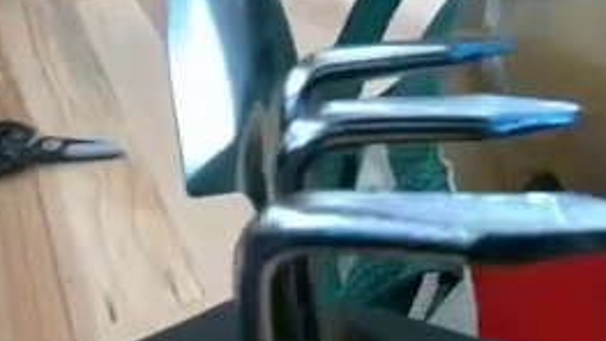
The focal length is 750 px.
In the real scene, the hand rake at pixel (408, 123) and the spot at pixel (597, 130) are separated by 16.2 cm, point to point.
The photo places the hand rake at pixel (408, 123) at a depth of 8.8 cm.
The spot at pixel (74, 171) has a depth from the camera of 37.1 cm.
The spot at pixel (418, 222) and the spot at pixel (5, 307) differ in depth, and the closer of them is the spot at pixel (418, 222).
